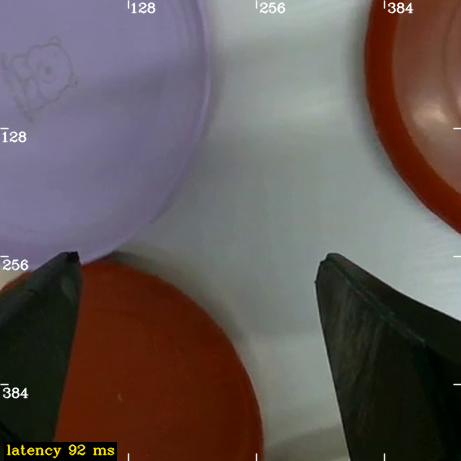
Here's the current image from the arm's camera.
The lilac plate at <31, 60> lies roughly 0.18m from the fingertips.
